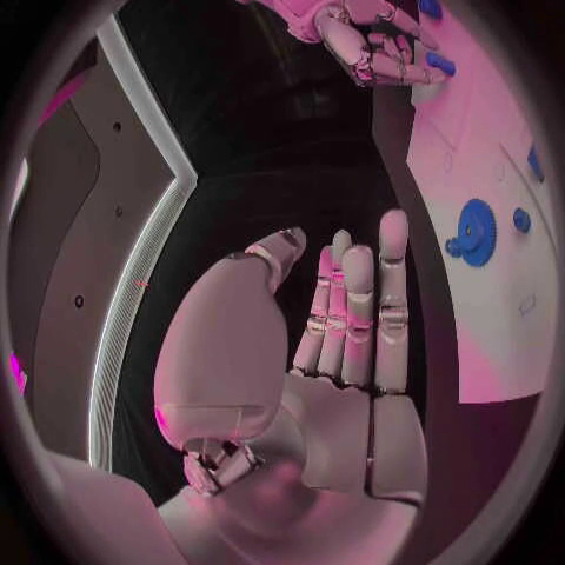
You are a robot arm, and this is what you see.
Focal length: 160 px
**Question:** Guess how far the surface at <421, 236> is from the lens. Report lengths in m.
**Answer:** Roughly 0.251 meters.

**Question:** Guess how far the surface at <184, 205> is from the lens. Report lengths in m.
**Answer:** Roughly 1.161 meters.

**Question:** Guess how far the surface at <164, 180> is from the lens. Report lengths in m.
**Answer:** Roughly 1.026 meters.

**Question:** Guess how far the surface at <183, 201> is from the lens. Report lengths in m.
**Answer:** Roughly 1.154 meters.

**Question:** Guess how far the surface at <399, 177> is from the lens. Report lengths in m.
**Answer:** Roughly 0.317 meters.

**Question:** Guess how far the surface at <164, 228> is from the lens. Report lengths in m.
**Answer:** Roughly 1.027 meters.

